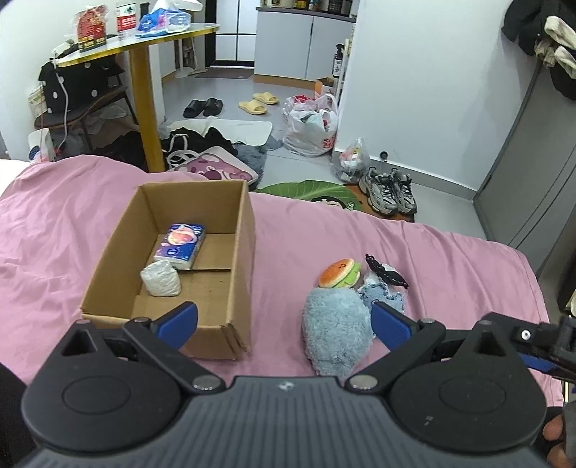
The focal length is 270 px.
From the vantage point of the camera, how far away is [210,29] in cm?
57.9

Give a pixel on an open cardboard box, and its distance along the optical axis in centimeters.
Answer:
(238,252), 25.1 centimeters

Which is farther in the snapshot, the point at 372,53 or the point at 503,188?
the point at 503,188

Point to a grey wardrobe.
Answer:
(533, 169)

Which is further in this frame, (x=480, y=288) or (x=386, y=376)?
(x=480, y=288)

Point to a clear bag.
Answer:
[382,293]

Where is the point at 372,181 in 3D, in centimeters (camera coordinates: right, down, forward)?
(39.6, -27.0, 114.6)

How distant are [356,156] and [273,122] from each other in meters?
0.711

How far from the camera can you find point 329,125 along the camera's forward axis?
1248mm

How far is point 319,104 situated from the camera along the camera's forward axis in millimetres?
1313

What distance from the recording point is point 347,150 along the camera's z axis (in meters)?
1.202

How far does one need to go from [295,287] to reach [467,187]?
1.446 meters

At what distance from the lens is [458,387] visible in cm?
5.0

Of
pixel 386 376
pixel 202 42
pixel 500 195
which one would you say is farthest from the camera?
pixel 202 42

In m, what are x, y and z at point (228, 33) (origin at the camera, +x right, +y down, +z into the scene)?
(-0.611, -2.240, 2.201)

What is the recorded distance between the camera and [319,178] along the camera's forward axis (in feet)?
4.170

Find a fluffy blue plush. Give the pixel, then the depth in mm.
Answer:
(337, 329), 246 mm

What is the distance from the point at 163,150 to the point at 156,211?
0.922m

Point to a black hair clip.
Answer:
(387, 272)

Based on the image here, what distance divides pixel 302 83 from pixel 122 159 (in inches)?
69.61

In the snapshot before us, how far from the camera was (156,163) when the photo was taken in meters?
0.994

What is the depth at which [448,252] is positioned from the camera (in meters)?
0.394

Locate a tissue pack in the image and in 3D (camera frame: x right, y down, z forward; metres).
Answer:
[180, 245], at (-0.137, 0.006, 0.336)
